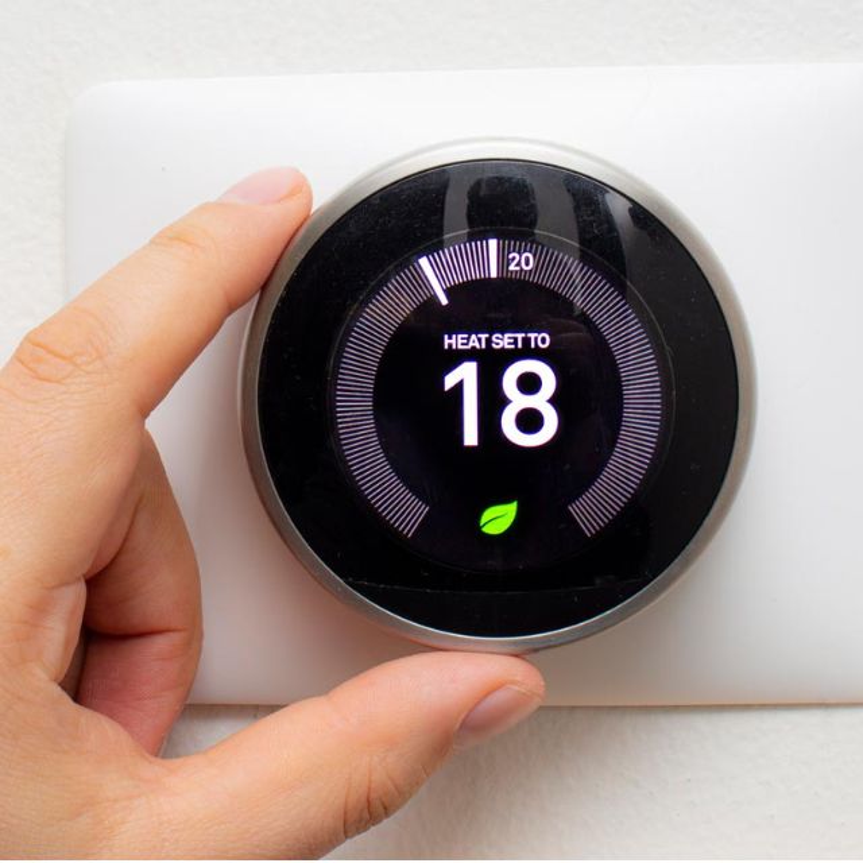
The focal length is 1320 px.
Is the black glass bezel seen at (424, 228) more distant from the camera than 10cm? Yes
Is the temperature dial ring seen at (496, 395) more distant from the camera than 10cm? Yes
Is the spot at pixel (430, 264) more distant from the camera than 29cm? No
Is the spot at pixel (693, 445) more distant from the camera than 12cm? Yes
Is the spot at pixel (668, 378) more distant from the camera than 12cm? Yes
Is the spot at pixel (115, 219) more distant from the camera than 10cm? Yes
